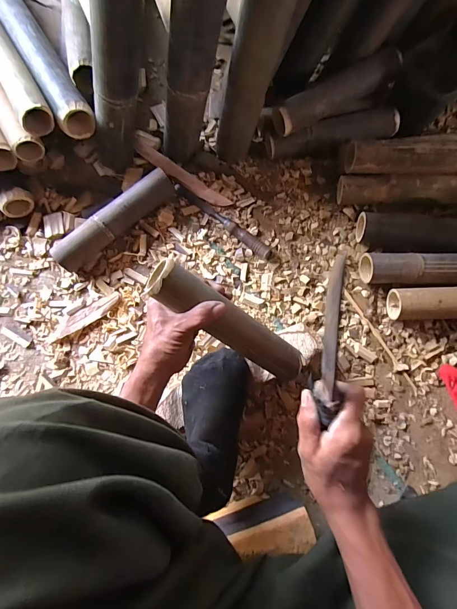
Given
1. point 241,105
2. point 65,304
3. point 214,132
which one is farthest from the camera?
point 214,132

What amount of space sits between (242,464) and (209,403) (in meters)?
0.148

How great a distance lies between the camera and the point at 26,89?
0.548 m

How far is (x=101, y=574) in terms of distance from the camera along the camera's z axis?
0.132 metres

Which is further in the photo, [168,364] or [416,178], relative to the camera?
[416,178]

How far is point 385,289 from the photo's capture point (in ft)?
1.989

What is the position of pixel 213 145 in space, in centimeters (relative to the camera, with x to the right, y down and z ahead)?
(-3.2, -34.6, 69.1)

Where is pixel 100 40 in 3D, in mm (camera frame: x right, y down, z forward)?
(-184, -379, 457)

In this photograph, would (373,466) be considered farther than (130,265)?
No

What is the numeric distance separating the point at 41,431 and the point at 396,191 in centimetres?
67.1

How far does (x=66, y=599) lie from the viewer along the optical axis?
0.116 meters

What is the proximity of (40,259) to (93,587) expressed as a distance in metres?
0.637

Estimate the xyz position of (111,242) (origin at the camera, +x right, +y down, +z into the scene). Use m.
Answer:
(-0.236, -0.125, 0.642)

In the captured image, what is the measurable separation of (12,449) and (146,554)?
0.092m

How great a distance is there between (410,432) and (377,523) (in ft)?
0.898

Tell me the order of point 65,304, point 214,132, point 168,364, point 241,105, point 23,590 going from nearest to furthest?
point 23,590 < point 168,364 < point 241,105 < point 65,304 < point 214,132

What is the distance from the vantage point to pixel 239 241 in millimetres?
641

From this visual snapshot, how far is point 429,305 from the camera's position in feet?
1.787

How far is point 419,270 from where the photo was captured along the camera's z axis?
561 millimetres

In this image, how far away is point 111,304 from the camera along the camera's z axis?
2.015 feet

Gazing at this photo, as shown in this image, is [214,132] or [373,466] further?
[214,132]

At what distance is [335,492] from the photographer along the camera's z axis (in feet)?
1.114

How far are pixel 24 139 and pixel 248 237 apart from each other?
0.444 m
